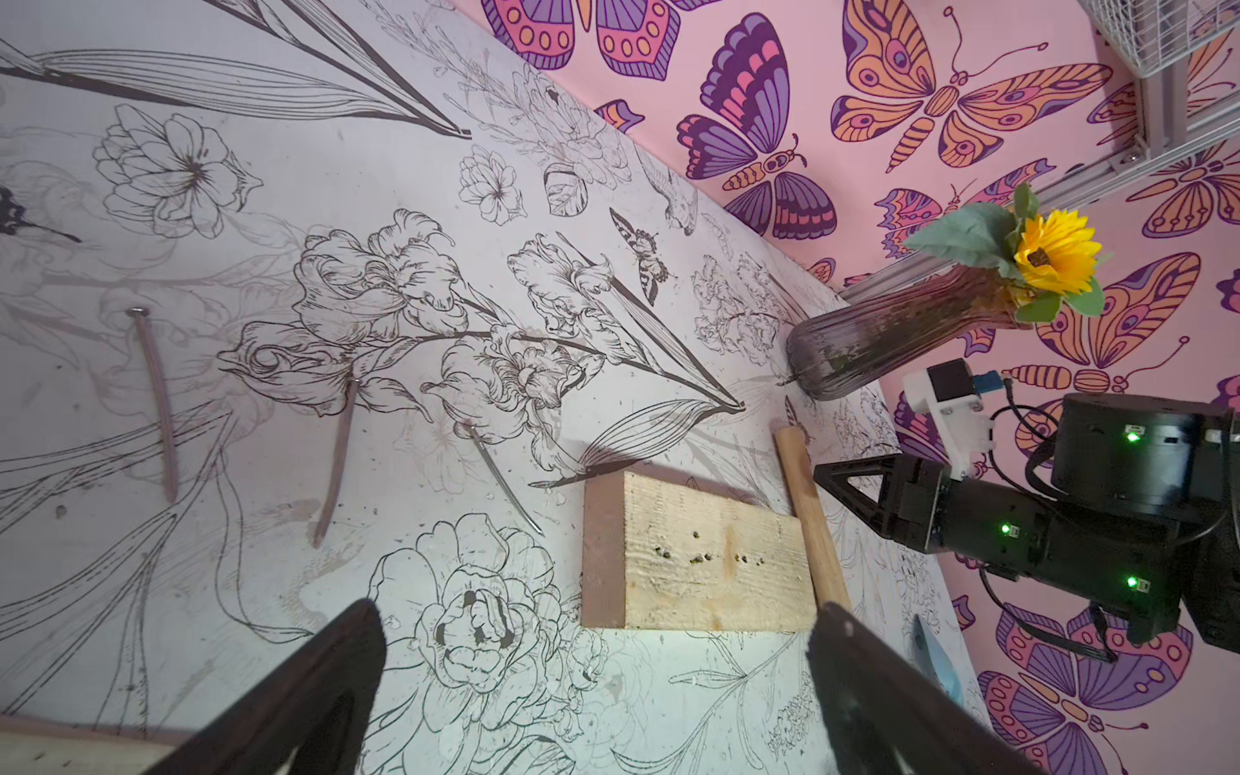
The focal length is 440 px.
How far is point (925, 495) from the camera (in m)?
0.337
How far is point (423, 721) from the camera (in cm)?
19.3
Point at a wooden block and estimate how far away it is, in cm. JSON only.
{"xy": [656, 526], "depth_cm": 26.4}
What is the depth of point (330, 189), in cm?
24.8
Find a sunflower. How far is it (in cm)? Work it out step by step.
Location: (1056, 262)
Edge pixels: (1021, 240), (1096, 261)
Span in pixels = √((1096 − 1021)² + (261 − 240)²) = 78 px
True span ≈ 6.8 cm
Depth = focal length × true span / span in pixels = 440 × 6.8 / 78 = 38.4 cm
